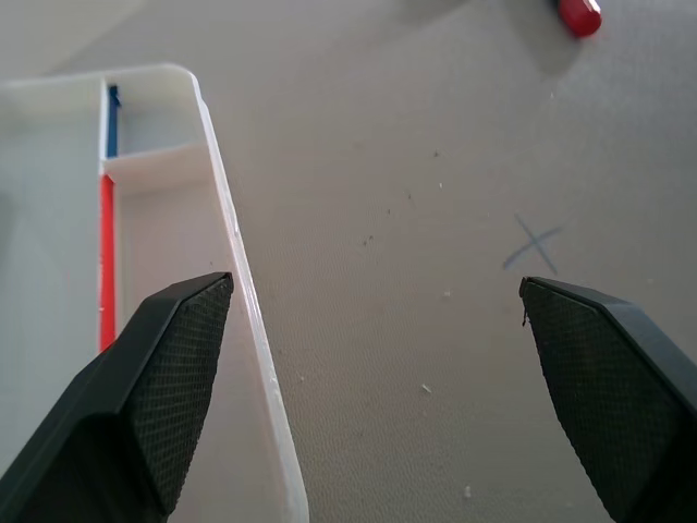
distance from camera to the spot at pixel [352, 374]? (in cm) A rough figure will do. Depth: 14 centimetres.
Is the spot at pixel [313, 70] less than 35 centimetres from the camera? Yes.
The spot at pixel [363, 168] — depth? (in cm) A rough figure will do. Looks like 18 centimetres.
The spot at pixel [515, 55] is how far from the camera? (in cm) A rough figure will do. Looks like 23 centimetres.
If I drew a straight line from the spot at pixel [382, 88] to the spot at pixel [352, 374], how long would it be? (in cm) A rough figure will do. Roughly 14 centimetres in a straight line.
